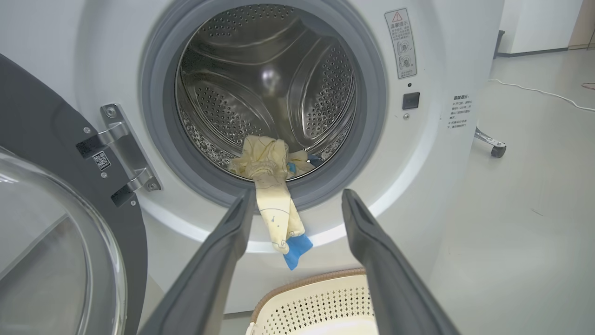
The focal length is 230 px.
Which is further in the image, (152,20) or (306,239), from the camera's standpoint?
(306,239)

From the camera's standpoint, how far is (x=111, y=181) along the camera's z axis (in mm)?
283

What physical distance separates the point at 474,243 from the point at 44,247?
0.897m

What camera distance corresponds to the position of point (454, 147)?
34.3 cm

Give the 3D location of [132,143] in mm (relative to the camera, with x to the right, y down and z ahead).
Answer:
(-234, -28, 318)

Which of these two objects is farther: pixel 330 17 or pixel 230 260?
pixel 330 17

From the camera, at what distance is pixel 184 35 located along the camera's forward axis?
0.258m

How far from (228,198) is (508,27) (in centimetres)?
371.6

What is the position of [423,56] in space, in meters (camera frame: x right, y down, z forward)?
(0.164, -0.137, 0.289)

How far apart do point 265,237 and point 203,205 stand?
0.129 metres

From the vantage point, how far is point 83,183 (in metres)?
0.245

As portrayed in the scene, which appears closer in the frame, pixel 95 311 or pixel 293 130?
pixel 95 311

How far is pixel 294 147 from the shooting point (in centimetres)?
74.7

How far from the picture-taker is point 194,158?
1.231 feet

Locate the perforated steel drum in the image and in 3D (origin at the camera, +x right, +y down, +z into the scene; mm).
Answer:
(265, 92), at (-88, -197, 645)

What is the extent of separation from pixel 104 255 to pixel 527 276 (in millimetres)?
859

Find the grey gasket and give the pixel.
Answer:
(372, 139)

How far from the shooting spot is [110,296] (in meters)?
0.224

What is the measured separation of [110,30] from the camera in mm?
247
